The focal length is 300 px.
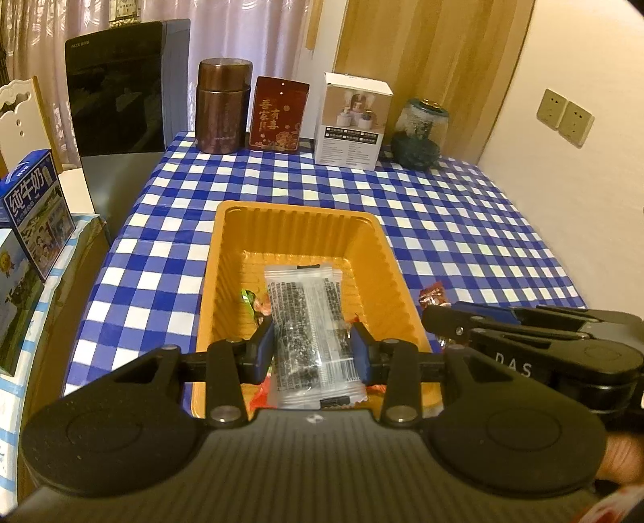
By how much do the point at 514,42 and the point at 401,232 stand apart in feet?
2.230

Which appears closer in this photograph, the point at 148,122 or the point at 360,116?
the point at 360,116

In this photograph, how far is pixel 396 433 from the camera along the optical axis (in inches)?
2.09

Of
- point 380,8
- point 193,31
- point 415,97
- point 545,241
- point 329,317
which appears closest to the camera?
point 329,317

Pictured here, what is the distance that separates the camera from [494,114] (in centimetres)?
69.6

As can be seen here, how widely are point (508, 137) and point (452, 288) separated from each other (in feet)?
1.892

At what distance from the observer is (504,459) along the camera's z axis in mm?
39

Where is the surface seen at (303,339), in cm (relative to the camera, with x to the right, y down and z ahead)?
(-0.5, 4.2, 14.5)

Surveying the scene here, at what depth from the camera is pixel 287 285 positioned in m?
0.167

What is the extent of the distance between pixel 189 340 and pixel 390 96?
1.775 ft

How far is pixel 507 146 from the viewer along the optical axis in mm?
681

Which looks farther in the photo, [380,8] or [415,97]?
[415,97]

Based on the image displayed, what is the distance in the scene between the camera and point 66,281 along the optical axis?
62.0cm

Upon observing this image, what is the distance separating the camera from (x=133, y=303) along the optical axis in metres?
0.306

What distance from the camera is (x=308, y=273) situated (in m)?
0.174

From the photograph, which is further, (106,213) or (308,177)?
(106,213)

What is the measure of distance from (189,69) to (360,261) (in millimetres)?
1408

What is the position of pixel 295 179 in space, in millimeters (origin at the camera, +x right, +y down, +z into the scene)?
(-34, -143, 561)

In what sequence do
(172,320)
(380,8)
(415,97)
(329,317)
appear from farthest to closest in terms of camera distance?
(415,97) → (380,8) → (172,320) → (329,317)

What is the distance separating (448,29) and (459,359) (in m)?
0.780

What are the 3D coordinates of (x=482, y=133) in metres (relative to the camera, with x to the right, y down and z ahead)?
(0.507, -0.362, 0.741)

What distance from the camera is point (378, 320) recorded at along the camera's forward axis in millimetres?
339

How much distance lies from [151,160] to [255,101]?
16.12 inches
